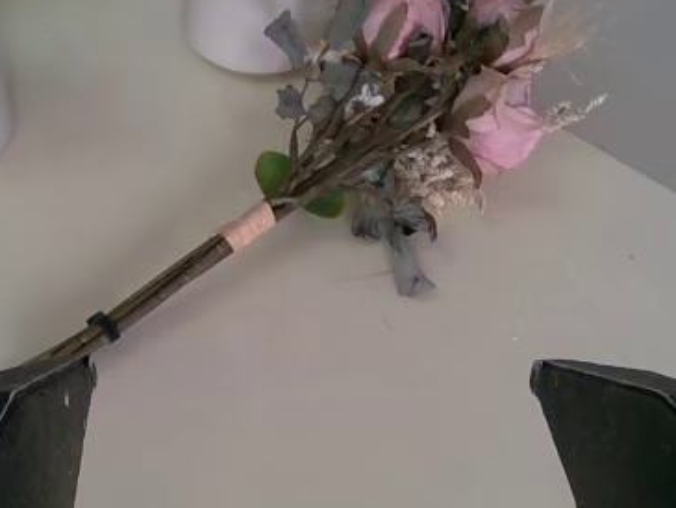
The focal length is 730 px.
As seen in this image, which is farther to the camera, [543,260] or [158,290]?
[543,260]

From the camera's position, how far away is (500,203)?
374 mm

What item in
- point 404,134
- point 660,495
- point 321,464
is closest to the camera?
point 660,495

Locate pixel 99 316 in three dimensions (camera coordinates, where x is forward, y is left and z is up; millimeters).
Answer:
(279, 93, -24)

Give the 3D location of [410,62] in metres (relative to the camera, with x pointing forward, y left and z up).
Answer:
(0.332, -0.031, 0.083)

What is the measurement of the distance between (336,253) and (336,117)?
0.06m

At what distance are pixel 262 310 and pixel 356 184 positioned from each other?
0.242 feet

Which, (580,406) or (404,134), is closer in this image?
(580,406)

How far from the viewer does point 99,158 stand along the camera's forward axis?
1.161 ft

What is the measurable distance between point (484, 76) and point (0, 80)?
220mm

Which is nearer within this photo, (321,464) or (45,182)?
(321,464)

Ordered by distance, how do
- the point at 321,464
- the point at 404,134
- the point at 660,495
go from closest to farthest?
the point at 660,495, the point at 321,464, the point at 404,134

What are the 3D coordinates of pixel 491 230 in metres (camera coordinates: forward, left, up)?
(0.363, -0.072, 0.011)

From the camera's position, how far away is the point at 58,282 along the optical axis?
0.995 feet

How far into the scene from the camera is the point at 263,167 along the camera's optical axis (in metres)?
0.33

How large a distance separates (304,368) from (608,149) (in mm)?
219

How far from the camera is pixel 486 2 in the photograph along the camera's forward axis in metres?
0.33

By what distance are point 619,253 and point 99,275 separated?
0.804 feet

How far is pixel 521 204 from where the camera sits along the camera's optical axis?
377 mm

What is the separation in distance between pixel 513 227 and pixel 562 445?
0.27 meters

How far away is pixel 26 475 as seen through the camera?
0.236ft

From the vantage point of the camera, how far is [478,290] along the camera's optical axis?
13.34 inches

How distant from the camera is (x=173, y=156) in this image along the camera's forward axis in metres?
0.36
